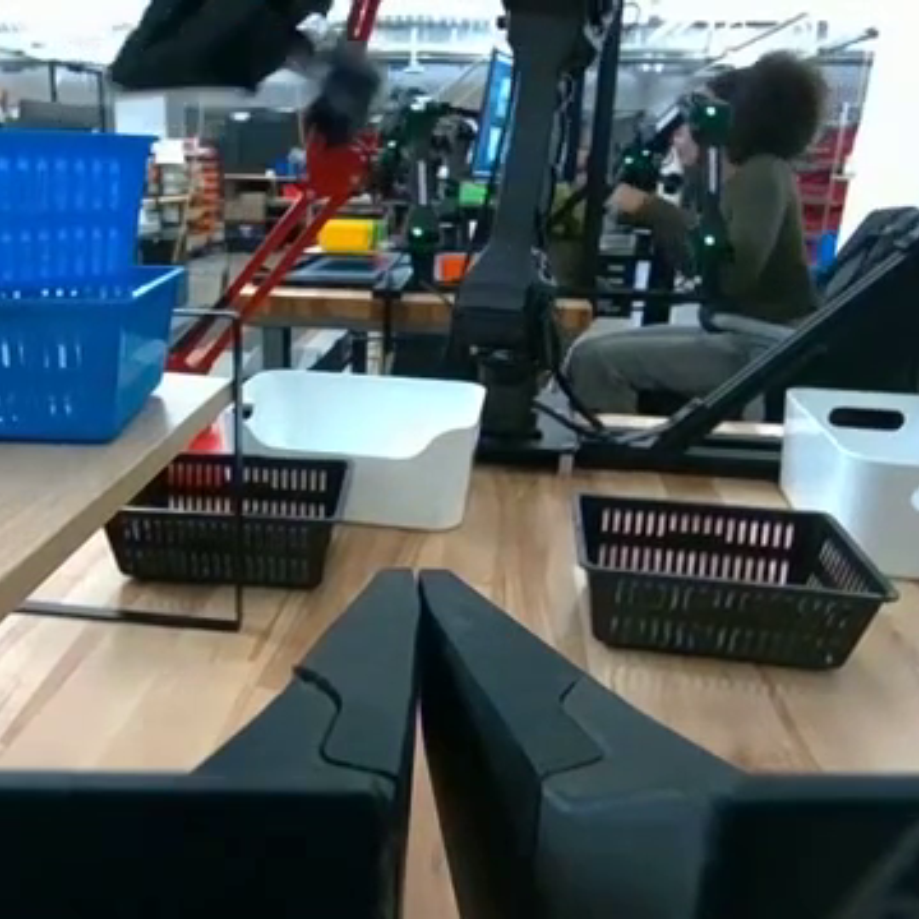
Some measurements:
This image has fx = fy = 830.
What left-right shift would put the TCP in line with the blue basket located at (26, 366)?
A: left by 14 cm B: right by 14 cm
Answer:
A
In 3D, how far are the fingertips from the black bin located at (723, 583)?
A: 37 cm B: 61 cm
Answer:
A
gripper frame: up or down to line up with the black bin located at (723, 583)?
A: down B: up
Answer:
A
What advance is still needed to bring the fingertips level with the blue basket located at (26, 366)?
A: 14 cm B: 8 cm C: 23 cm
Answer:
C
